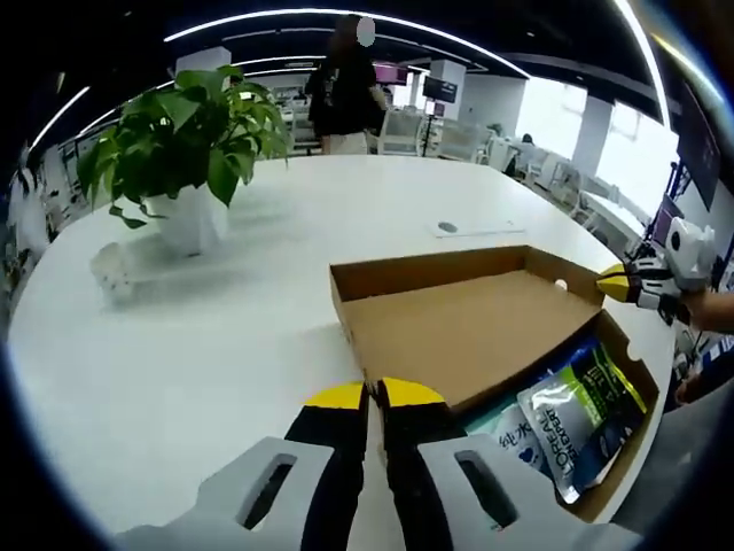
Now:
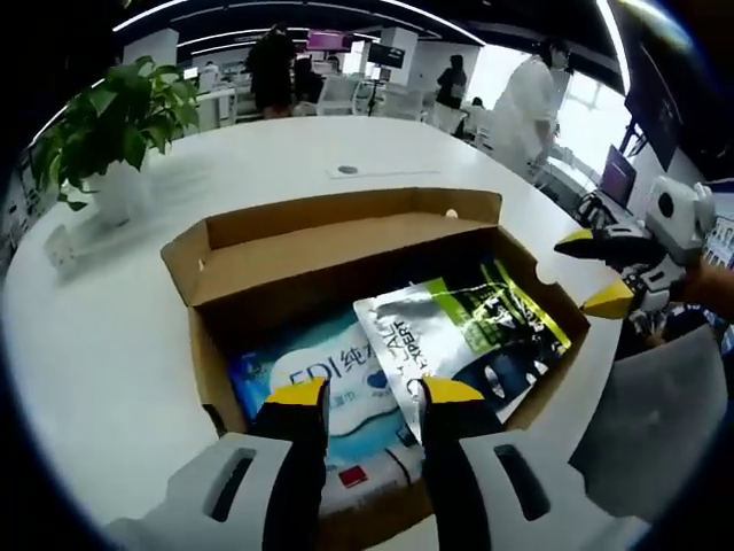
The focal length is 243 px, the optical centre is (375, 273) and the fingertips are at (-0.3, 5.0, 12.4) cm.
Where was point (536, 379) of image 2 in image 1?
[625, 440]
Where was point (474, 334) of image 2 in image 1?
[593, 412]
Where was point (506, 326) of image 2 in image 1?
[609, 401]
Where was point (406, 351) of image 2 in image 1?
[555, 432]
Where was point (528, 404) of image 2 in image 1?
[618, 459]
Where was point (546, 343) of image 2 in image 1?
[632, 411]
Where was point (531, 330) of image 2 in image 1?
[623, 401]
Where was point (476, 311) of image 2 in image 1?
[592, 391]
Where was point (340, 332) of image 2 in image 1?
[497, 418]
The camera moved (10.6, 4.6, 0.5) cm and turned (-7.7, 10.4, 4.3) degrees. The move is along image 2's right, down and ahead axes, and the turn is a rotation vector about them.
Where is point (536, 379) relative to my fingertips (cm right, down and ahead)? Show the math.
In image 1: (625, 440)
Lens distortion: too large to triangulate
Depth by eye ≈ 14.2 cm
Right of the camera ≈ 12.2 cm
Down from the camera ≈ 8.1 cm
From the fingertips = (right, down, depth) − fingertips = (12.2, 8.1, 14.2) − (-0.3, 5.0, 12.4) = (12.5, 3.1, 1.8) cm
Would the fingertips close on that exact spot? no
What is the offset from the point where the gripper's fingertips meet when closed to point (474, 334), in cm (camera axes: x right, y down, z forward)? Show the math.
In image 1: (593, 412)
Lens distortion: too large to triangulate
Depth by eye ≈ 16.7 cm
Right of the camera ≈ 7.3 cm
Down from the camera ≈ 4.6 cm
From the fingertips = (right, down, depth) − fingertips = (7.3, 4.6, 16.7) − (-0.3, 5.0, 12.4) = (7.6, -0.4, 4.3) cm
Would the fingertips close on that exact spot? no
